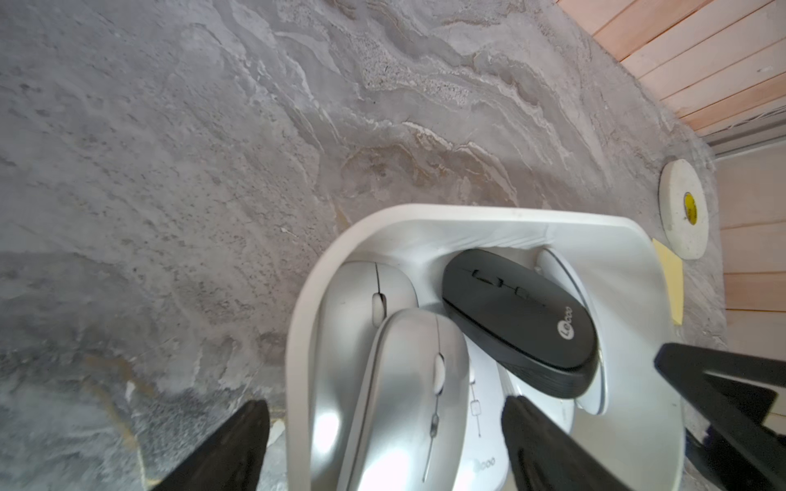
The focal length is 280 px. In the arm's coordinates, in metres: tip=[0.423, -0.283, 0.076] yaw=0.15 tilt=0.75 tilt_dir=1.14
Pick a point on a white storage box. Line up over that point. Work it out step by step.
White storage box: at (610, 435)
Going straight down, the gripper lands at: (335, 365)
Offset right in the picture ≈ 0.160 m
Offset up in the picture ≈ -0.045 m
Picture right, in the arm's axes = (cos(yaw), sin(yaw)) = (cos(0.15), sin(0.15)) = (0.989, 0.149)
Picture up, in the arm's axes = (-sin(yaw), cos(yaw)) = (-0.149, 0.989)
Move = offset right × picture right + offset up × picture up = 0.160 × (0.989, 0.149) + (-0.045) × (-0.149, 0.989) = (0.165, -0.021) m
Target = tip + move = (0.423, -0.283) + (0.165, -0.021) = (0.588, -0.304) m
Distance to move = √(0.165² + (-0.021)²) = 0.166 m
Already lined up (within 0.02 m)? 0.166 ≥ 0.02, so no
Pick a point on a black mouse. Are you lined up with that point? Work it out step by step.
Black mouse: at (525, 321)
Going straight down, the gripper lands at: (335, 365)
Offset right in the picture ≈ 0.080 m
Offset up in the picture ≈ 0.023 m
Picture right, in the arm's axes = (cos(yaw), sin(yaw)) = (cos(0.15), sin(0.15)) = (0.989, 0.149)
Picture up, in the arm's axes = (-sin(yaw), cos(yaw)) = (-0.149, 0.989)
Move = offset right × picture right + offset up × picture up = 0.080 × (0.989, 0.149) + 0.023 × (-0.149, 0.989) = (0.076, 0.035) m
Target = tip + move = (0.423, -0.283) + (0.076, 0.035) = (0.499, -0.248) m
Distance to move = √(0.076² + 0.035²) = 0.084 m
Lined up (within 0.02 m)? 0.084 ≥ 0.02, so no
